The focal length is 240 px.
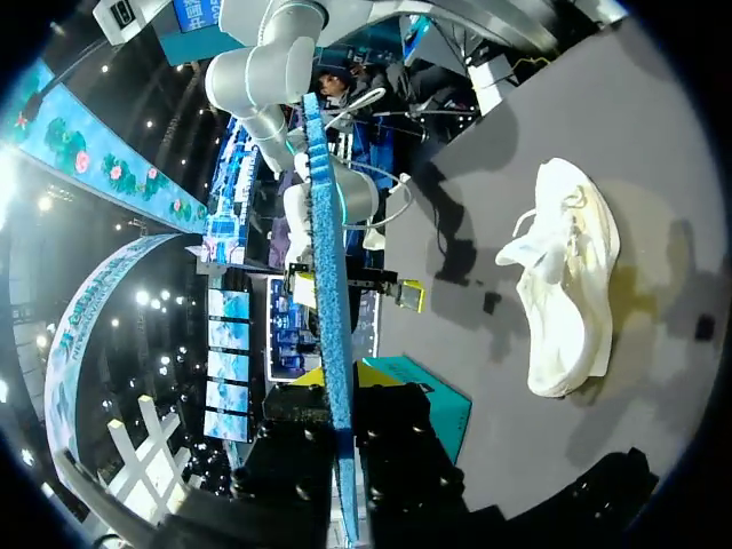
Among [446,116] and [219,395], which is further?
[219,395]

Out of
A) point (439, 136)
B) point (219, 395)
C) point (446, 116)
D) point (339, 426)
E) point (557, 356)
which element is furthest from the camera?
point (219, 395)

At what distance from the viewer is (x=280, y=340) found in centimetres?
569.2

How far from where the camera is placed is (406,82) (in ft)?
4.102

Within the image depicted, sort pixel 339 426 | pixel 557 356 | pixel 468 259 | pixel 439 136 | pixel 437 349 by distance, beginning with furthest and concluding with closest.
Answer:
pixel 439 136 → pixel 437 349 → pixel 468 259 → pixel 557 356 → pixel 339 426

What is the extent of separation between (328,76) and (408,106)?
673 mm

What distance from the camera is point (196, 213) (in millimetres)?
4467

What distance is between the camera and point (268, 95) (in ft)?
1.009

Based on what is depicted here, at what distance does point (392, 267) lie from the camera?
925mm

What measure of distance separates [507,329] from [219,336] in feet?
21.152

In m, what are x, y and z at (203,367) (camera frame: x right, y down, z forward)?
(-4.092, 2.467, 5.067)

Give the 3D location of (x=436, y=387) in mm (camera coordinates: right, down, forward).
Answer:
(181, 263, 499)

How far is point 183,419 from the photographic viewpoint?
13.596 feet

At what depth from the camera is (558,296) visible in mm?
183

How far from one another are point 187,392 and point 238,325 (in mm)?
2471

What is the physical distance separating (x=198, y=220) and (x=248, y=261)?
3.075 meters

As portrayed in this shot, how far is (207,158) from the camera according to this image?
4.467m

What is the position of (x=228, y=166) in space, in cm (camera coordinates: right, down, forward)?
(-180.7, -149.0, 276.8)

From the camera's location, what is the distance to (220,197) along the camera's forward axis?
2.757 metres

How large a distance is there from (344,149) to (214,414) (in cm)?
690.5

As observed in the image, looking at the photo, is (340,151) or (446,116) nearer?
(446,116)

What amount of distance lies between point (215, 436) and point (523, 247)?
25.371 feet
